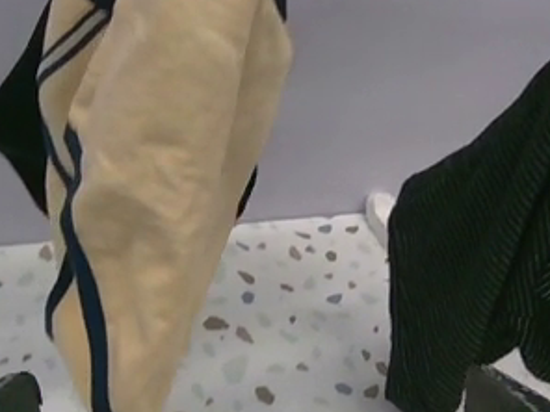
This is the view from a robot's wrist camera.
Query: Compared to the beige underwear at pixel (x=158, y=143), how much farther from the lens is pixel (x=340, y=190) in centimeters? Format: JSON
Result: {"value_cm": 56.1}
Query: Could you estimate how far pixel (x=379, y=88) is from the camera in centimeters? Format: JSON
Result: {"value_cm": 70.7}
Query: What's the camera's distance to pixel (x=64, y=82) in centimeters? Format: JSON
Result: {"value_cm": 28.0}
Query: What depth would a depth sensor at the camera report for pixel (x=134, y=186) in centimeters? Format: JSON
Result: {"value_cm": 22.3}
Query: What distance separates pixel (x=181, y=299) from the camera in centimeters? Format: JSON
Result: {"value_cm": 24.3}
